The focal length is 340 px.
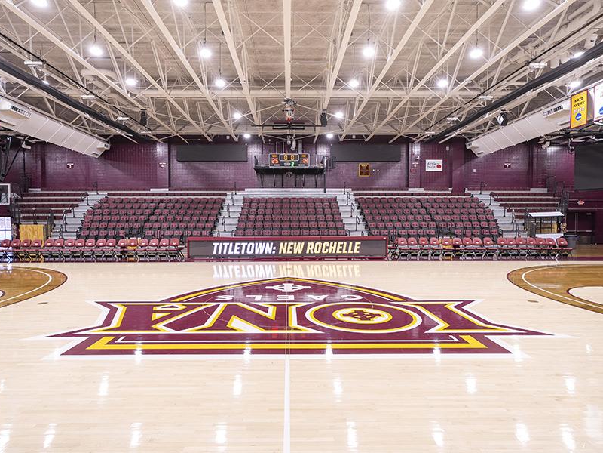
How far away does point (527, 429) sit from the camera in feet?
9.35

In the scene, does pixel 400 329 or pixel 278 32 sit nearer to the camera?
pixel 400 329

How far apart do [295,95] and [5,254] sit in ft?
43.3

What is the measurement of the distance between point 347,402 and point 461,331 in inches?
110

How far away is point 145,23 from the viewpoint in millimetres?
9517

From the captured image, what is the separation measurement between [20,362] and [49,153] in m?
22.4

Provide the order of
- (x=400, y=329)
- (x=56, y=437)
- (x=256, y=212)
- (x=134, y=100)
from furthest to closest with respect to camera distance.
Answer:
(x=256, y=212)
(x=134, y=100)
(x=400, y=329)
(x=56, y=437)

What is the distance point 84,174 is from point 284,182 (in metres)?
13.0

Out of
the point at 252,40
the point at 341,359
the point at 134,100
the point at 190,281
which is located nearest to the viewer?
the point at 341,359

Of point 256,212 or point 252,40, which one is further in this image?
point 256,212

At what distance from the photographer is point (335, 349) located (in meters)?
4.47

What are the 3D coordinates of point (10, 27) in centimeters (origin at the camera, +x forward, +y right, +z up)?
(945, -842, 574)

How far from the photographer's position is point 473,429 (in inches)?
112

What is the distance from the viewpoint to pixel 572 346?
4.66 meters

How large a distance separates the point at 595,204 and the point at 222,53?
73.0 ft

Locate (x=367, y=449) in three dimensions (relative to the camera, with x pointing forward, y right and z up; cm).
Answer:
(257, 50, -170)

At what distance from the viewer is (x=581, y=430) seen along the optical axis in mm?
2859

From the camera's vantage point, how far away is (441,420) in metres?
2.96

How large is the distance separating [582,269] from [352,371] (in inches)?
437

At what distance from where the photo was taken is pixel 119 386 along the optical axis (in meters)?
3.43

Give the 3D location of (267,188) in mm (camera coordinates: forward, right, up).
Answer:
(21787, -2203, 2476)

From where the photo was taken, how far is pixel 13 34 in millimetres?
9654

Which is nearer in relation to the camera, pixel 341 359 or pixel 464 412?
pixel 464 412
